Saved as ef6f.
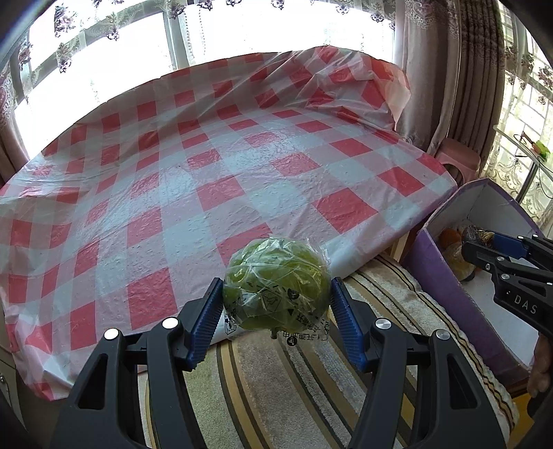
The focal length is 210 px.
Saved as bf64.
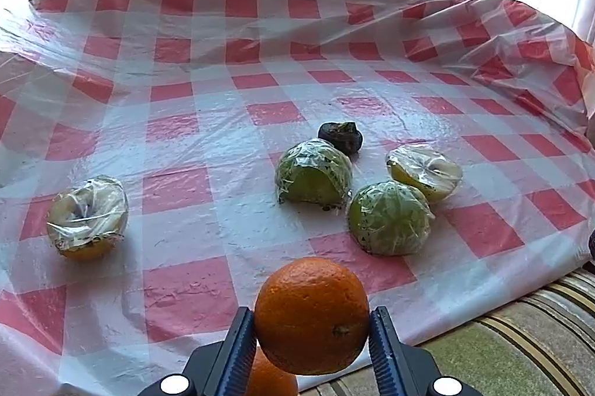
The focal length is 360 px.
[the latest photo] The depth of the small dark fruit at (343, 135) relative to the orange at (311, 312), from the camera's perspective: farther.
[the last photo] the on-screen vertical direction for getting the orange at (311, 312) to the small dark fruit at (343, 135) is up
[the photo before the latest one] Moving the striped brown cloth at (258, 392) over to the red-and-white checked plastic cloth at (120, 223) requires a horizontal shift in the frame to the left.
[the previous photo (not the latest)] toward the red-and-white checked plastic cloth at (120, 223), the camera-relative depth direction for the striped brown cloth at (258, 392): farther
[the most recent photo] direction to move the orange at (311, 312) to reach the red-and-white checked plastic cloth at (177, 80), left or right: left
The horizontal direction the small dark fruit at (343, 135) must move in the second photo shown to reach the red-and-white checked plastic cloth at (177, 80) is left.
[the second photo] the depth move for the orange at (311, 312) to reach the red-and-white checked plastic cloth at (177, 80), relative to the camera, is farther
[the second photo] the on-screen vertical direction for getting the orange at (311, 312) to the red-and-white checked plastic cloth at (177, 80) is up
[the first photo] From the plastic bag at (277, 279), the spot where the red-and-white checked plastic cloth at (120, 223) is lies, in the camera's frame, 0.234 m to the left, 0.031 m up and 0.162 m forward.
